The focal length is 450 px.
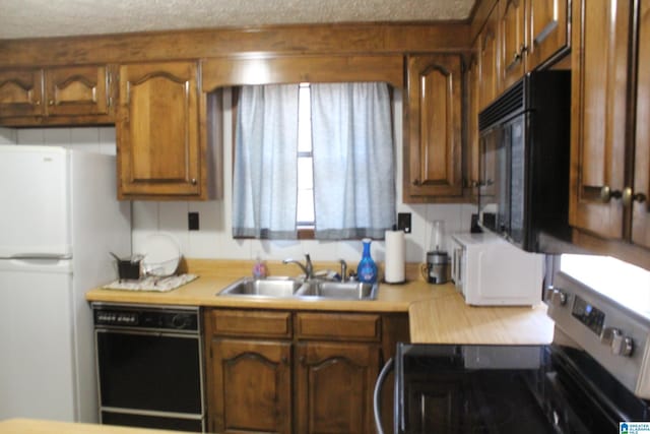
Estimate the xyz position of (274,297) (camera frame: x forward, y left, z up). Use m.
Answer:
(2.27, 0.26, -0.41)

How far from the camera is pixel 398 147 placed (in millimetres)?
2666

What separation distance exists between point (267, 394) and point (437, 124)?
5.41 ft

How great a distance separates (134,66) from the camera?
2.52 m

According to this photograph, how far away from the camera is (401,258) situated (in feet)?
8.31

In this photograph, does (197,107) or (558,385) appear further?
(197,107)

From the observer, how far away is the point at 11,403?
2.42m

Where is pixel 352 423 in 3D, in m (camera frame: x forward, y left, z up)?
(2.22, -0.14, -1.03)

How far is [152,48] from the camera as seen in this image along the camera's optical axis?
8.23ft

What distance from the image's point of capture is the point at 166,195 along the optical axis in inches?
100

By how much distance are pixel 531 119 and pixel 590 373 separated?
696mm

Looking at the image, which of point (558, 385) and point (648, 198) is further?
point (558, 385)

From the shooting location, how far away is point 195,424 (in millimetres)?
2328

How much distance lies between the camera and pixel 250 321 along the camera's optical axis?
2258 millimetres

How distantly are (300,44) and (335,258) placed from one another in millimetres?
1250

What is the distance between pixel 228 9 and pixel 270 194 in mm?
1030

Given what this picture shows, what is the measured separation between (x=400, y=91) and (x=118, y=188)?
5.75 ft

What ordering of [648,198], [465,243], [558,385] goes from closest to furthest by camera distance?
[648,198]
[558,385]
[465,243]

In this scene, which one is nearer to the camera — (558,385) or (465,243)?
(558,385)

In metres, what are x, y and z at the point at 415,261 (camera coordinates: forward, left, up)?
(2.70, -0.55, -0.27)

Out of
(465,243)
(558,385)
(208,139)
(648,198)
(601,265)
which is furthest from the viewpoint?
(208,139)

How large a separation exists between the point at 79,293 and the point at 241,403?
1.03 m

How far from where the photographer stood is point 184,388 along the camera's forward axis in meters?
2.33
